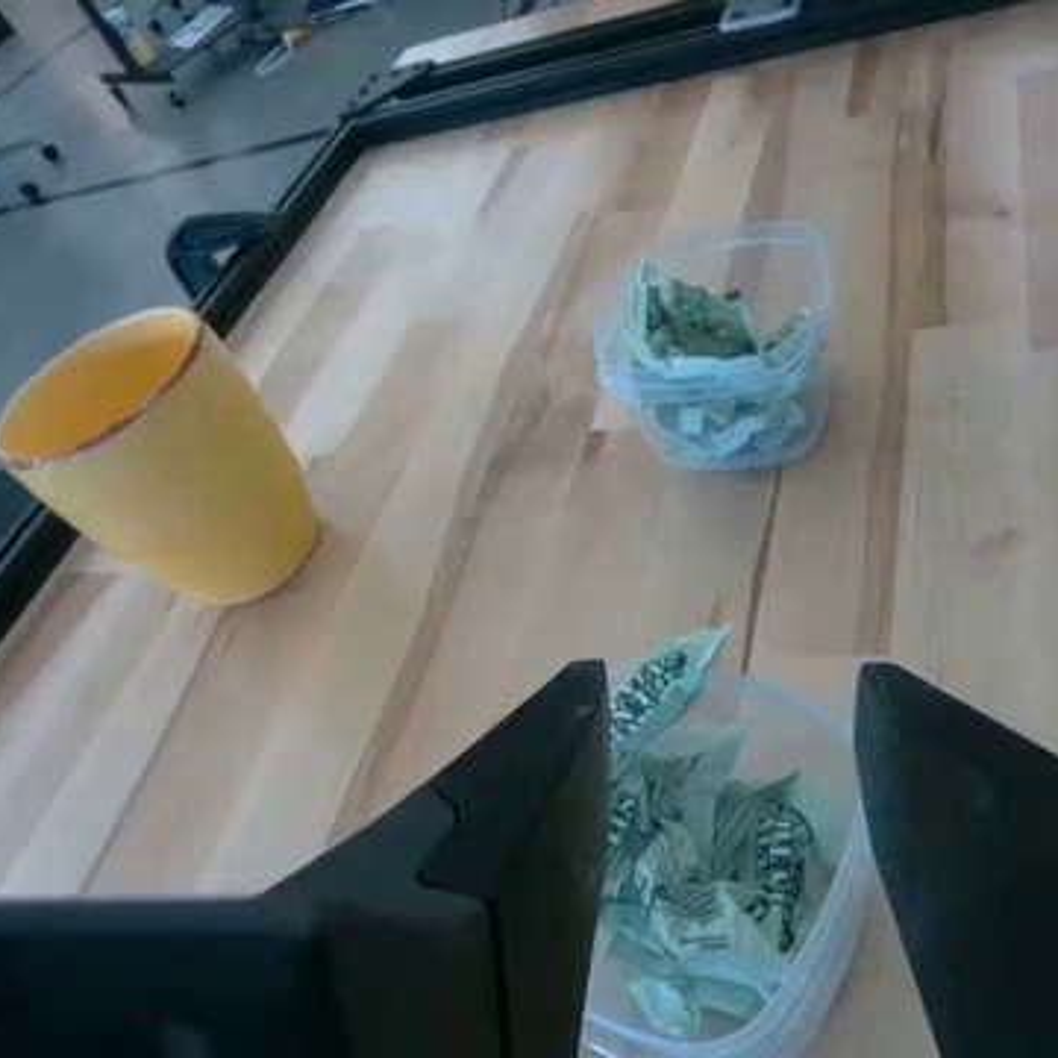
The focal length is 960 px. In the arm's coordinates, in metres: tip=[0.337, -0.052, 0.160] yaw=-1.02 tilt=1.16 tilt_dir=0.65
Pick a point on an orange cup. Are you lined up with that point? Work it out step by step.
Orange cup: at (157, 454)
Spot straight below the gripper: below the picture
Error right in the picture: about -0.205 m
Error up in the picture: about 0.194 m
Picture right, in the arm's axes = (cos(yaw), sin(yaw)) = (cos(-1.02), sin(-1.02)) = (0.523, -0.852)
Picture up, in the arm's axes = (-sin(yaw), cos(yaw)) = (0.852, 0.523)
Move = error right * picture right + error up * picture up = -0.205 * (0.523, -0.852) + 0.194 * (0.852, 0.523) = (0.058, 0.276) m
Target = tip + move = (0.337, -0.052) + (0.058, 0.276) = (0.395, 0.224) m
Length of the move = sqrt(0.058^2 + 0.276^2) = 0.282 m
Lined up (within 0.02 m)? 0.282 >= 0.02, so no
